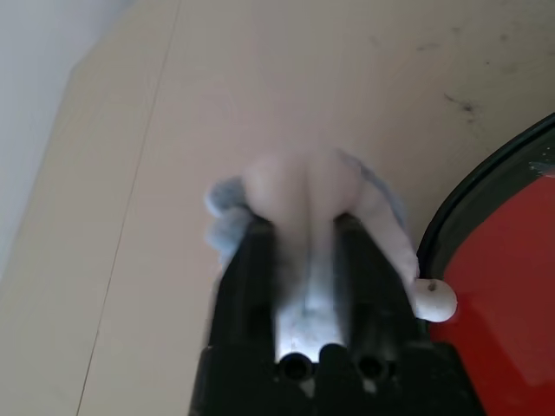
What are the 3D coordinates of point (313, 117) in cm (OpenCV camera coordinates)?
(2.5, -6.6, 24.1)

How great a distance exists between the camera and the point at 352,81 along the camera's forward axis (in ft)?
0.742

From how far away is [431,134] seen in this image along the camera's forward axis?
17.9cm

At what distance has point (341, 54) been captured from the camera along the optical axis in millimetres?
241

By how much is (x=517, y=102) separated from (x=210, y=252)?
218 mm

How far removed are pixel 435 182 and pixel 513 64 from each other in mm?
65

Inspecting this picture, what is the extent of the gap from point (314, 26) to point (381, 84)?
9.9 cm

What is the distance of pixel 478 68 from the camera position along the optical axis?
172mm

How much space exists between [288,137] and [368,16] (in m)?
0.099

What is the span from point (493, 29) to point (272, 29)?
19.5cm

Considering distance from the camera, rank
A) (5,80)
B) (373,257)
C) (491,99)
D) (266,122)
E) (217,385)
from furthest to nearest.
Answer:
(5,80)
(266,122)
(491,99)
(373,257)
(217,385)

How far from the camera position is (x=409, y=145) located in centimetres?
18.5

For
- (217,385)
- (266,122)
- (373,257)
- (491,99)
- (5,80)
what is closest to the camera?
(217,385)

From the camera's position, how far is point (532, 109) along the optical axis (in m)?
0.151

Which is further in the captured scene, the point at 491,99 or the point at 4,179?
the point at 4,179

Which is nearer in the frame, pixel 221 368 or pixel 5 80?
pixel 221 368

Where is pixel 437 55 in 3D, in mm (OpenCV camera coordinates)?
(89, -87, 190)

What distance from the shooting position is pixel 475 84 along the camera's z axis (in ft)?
0.560

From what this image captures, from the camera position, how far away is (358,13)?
9.51 inches

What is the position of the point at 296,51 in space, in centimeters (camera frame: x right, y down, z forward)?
(1.4, -13.0, 27.7)

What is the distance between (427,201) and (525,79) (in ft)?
0.230

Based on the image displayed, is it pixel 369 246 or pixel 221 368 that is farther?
pixel 369 246

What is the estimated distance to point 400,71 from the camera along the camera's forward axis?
0.667 ft
